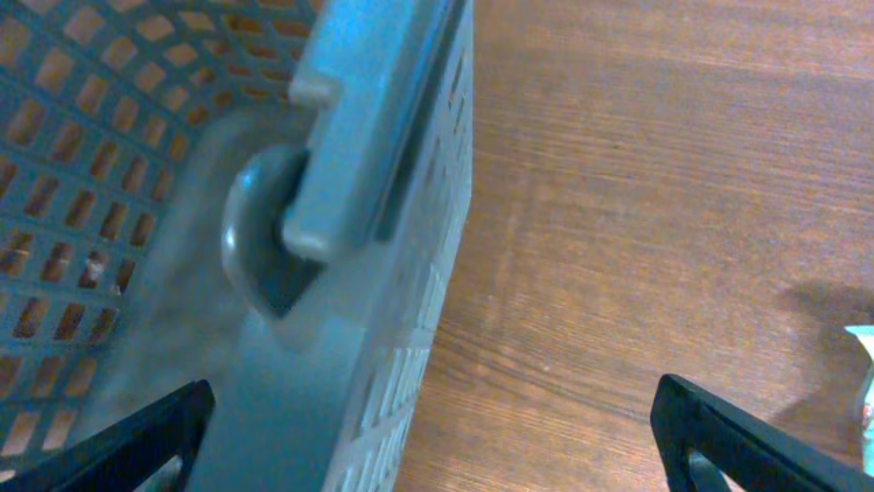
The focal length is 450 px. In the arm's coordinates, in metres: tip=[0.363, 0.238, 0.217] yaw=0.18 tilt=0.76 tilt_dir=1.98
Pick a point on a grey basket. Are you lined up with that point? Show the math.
Grey basket: at (161, 90)
Where the gripper would land, going straight down: (504, 384)
Gap right in the image ~ -0.242 m
Gap up in the image ~ 0.208 m
Image right, in the arm's axes = (cos(yaw), sin(yaw)) = (cos(0.18), sin(0.18)) = (0.984, 0.179)
Image up, in the arm's axes = (-sin(yaw), cos(yaw)) = (-0.179, 0.984)
Move = gap right * image right + gap up * image up = -0.242 * (0.984, 0.179) + 0.208 * (-0.179, 0.984) = (-0.275, 0.161) m
Goal = tip + move = (0.363, 0.238) + (-0.275, 0.161) = (0.088, 0.399) m
Length of the move = sqrt((-0.275)**2 + 0.161**2) = 0.319 m
Lined up (within 0.02 m)? 0.319 >= 0.02, so no
